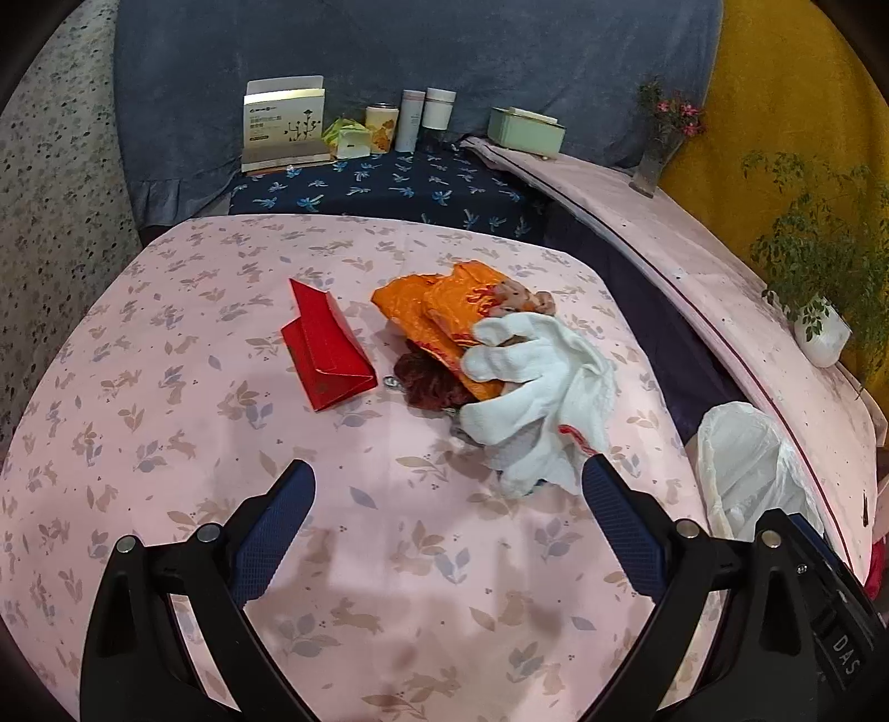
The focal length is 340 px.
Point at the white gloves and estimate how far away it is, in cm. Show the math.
Position in the image: (533, 382)
Edges: (531, 490), (542, 314)
Apparent span = √((542 - 531)² + (490 - 314)²) = 176 px
True span ≈ 9.9 cm
Distance = focal length · true span / apparent span = 340 · 9.9 / 176 = 19.1 cm
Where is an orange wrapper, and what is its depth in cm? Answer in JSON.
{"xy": [444, 310], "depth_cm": 22.0}
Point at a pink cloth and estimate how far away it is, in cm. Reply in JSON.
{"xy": [166, 389], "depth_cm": 20.9}
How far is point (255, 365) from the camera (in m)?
0.242
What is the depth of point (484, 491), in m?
0.213
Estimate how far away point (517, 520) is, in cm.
20.2
